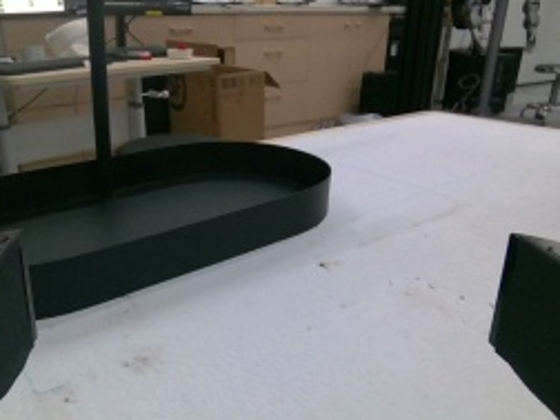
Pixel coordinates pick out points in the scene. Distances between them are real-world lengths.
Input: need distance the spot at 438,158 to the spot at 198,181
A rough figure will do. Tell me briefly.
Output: Looks like 252 millimeters.
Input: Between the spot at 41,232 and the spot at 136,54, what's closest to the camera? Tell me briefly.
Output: Closer: the spot at 41,232
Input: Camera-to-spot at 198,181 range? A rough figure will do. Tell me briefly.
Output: I'd say 419 millimeters.
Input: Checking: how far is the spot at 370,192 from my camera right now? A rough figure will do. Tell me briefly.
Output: Roughly 415 millimeters.
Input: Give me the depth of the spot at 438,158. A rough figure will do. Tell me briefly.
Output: Looks like 518 millimeters.
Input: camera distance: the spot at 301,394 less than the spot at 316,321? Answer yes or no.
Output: yes
